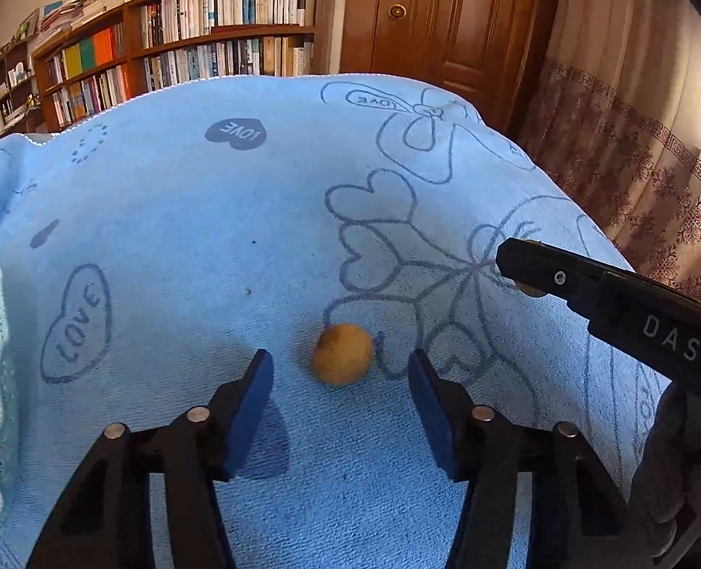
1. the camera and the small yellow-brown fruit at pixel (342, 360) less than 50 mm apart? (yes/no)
No
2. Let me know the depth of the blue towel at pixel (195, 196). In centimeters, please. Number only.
19.2
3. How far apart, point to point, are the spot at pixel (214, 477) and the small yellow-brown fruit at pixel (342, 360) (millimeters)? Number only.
69
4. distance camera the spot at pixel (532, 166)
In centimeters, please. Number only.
31.8
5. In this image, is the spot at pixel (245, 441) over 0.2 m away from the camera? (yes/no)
No
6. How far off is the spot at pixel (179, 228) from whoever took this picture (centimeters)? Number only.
17.2
